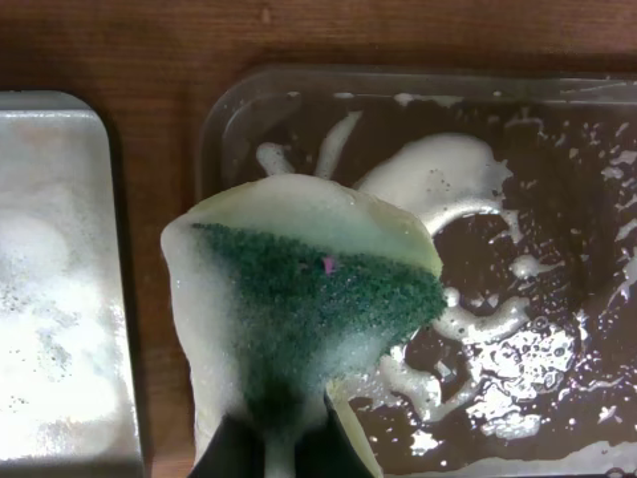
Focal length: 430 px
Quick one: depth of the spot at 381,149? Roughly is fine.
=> 26 centimeters
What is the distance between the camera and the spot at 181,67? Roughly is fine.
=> 24 centimeters
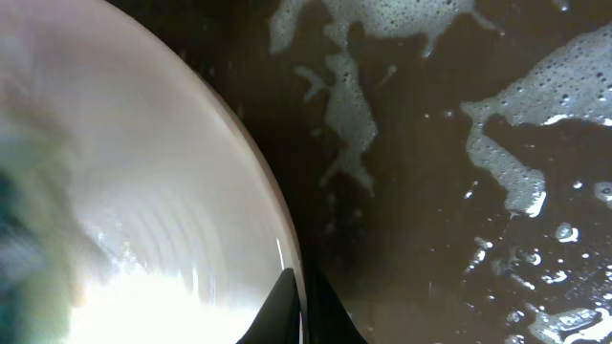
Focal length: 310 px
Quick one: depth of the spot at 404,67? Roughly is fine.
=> 8 centimeters
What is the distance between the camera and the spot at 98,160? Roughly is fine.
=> 11 centimeters
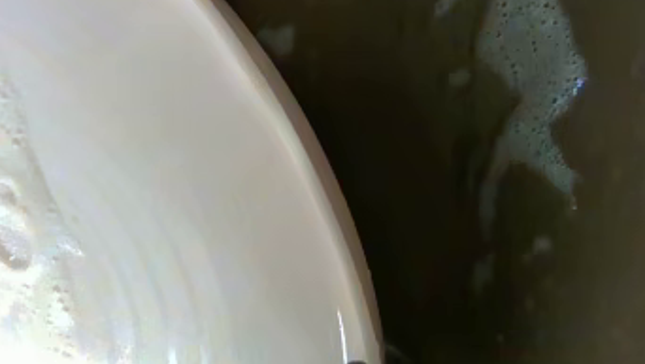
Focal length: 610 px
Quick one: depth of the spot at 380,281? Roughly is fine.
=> 10 centimeters
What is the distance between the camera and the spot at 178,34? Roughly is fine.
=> 10 centimeters
